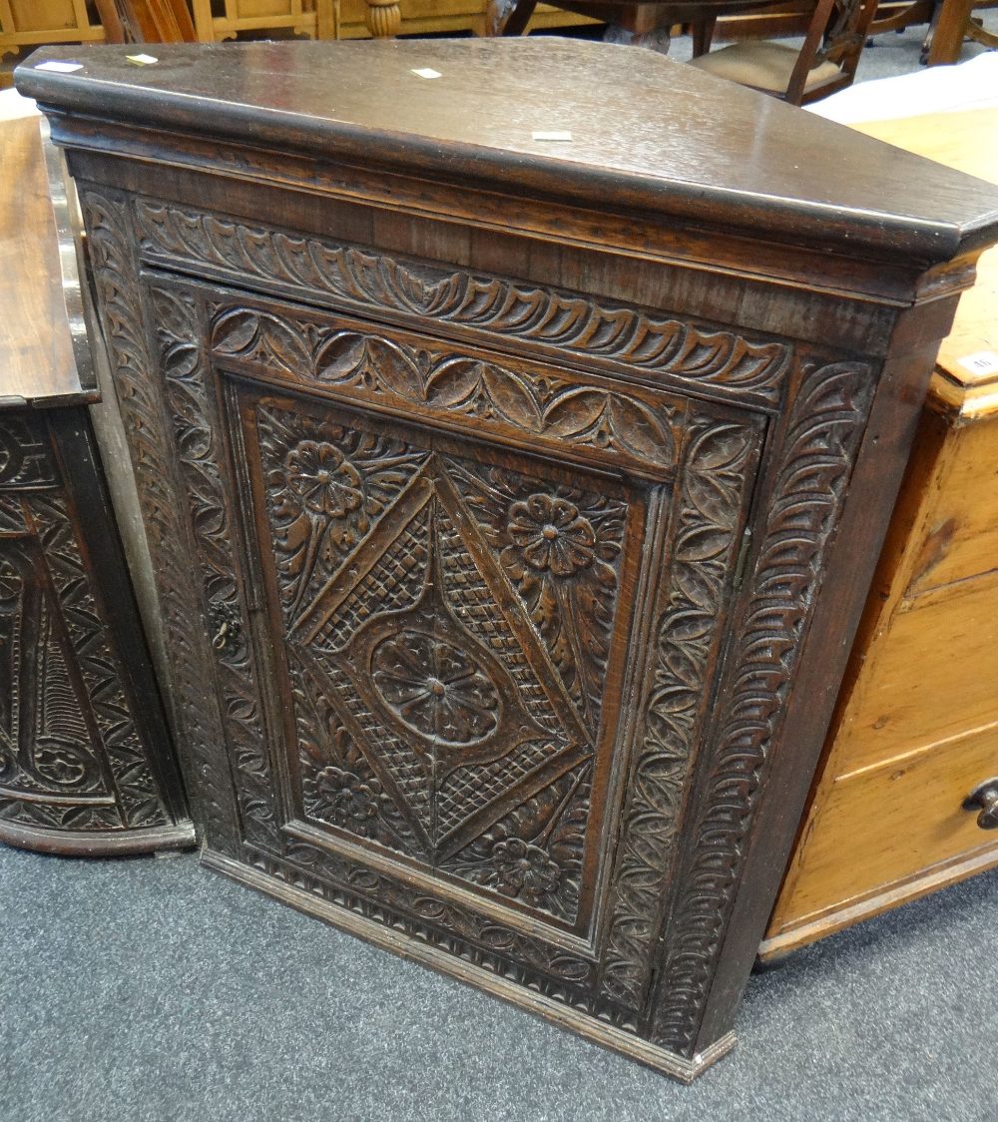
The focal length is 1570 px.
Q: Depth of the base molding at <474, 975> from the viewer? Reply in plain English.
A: Around 2.03 metres.
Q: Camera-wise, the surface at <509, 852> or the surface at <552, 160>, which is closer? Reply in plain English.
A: That's the surface at <552, 160>.
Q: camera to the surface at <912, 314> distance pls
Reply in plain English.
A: It's 1.38 metres away.
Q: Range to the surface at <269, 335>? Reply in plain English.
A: I'd say 1.63 metres.
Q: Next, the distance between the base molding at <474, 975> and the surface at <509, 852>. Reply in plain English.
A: My estimate is 0.22 metres.
